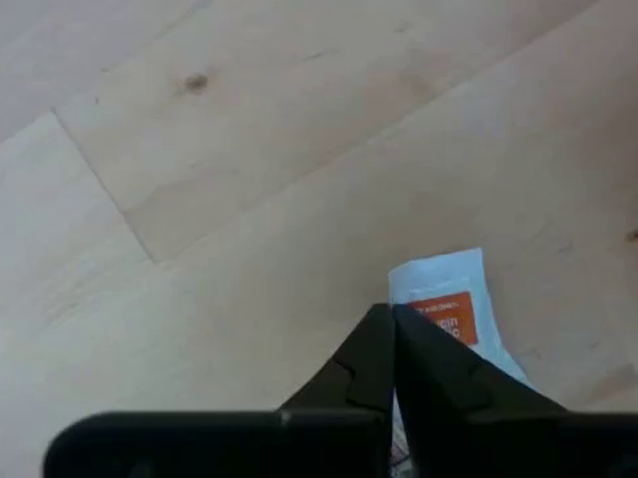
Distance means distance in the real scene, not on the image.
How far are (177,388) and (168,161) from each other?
0.07 m

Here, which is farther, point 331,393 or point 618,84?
point 618,84

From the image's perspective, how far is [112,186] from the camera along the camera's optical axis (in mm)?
119

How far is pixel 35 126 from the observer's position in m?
0.12

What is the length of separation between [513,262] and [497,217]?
1.3 cm

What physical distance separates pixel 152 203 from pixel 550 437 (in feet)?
0.36

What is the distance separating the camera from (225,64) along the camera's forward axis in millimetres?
112

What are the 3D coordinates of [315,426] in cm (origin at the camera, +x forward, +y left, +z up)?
(3.4, 0.0, -1.5)

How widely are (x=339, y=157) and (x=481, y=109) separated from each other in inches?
1.48

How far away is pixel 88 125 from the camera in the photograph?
0.12 metres

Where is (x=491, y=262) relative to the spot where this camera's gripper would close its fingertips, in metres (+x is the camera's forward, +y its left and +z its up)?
(0.002, -0.027, 0.014)

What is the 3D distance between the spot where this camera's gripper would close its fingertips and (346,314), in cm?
1.4

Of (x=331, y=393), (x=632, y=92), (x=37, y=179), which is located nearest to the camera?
(x=331, y=393)

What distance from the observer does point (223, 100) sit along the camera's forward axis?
0.11 metres

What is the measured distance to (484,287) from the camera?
0.355ft

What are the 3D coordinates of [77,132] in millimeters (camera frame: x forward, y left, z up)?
(118, 64, 28)

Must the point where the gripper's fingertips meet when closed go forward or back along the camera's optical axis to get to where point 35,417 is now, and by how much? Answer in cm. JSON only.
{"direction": "forward", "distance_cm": 2.5}

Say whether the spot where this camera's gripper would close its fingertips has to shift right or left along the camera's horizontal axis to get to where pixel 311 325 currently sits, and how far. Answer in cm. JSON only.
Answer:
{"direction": "left", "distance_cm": 2.0}

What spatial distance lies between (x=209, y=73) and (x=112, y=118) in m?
0.03

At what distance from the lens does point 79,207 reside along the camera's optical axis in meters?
0.12

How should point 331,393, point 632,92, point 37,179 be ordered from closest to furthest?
point 331,393 < point 632,92 < point 37,179

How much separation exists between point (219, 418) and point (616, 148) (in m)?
0.11

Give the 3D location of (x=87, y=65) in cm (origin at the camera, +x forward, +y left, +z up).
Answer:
(11.5, 6.0, 4.5)

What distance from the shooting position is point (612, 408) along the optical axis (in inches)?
4.43

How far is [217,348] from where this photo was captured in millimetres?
124

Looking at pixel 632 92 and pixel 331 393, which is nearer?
pixel 331 393
